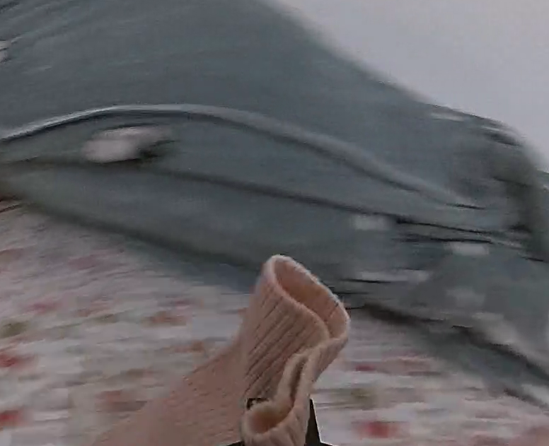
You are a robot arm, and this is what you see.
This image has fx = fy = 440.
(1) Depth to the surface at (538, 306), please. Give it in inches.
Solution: 14.8
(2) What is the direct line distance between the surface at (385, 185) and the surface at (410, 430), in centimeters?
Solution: 22.6
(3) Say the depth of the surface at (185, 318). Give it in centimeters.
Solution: 40.6
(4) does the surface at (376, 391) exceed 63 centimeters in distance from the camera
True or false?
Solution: False.
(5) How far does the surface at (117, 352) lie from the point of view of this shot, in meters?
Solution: 0.341
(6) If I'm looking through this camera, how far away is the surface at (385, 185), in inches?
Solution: 16.0
